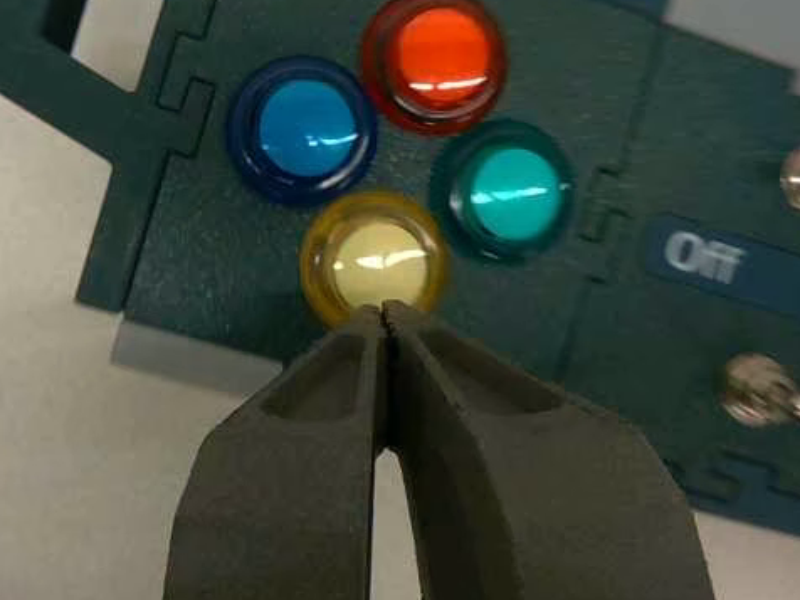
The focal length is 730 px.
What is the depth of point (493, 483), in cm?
7.3
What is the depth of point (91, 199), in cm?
16.2
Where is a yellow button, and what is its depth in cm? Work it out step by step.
Position in the image: (377, 266)
Edge pixels: (300, 268), (446, 244)
Span in the image = √((446 − 300)² + (268 − 244)²) = 148 px
Real span ≈ 3.2 cm
Depth = focal length × real span / span in the image = 730 × 3.2 / 148 = 15.8 cm
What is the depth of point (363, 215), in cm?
15.8
